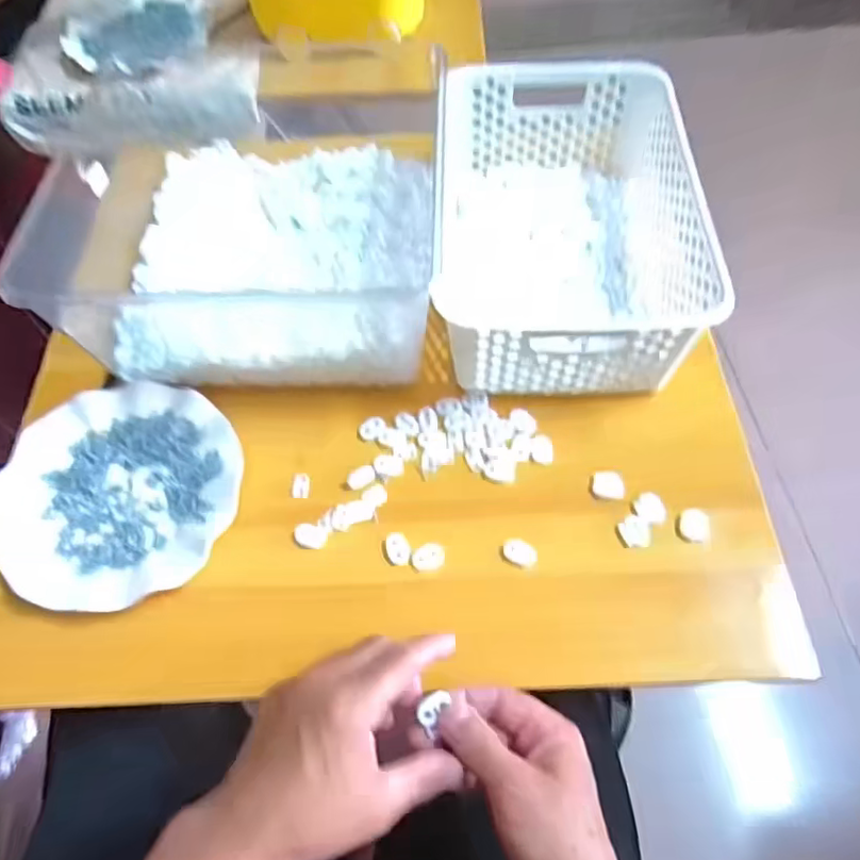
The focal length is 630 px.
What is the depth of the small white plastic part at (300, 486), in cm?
49.9
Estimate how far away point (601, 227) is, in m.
0.50
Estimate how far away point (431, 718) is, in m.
0.38
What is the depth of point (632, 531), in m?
0.47
